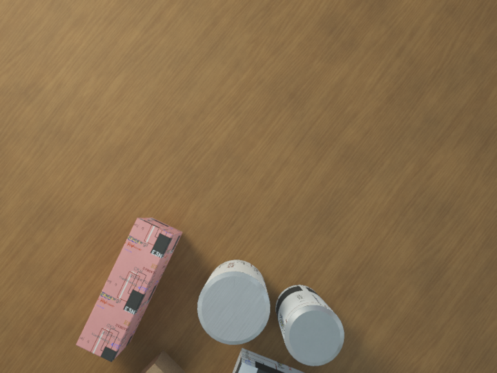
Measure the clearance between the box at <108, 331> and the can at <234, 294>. 2.0 in
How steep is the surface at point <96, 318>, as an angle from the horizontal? 0 deg
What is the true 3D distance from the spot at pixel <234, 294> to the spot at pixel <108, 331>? 5.4 in
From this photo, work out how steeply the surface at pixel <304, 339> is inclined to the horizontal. 0 deg
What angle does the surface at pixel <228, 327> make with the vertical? 90 deg
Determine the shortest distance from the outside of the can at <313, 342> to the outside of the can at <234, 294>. 0.6 in
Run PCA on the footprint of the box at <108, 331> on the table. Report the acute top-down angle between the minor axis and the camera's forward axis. 65 deg
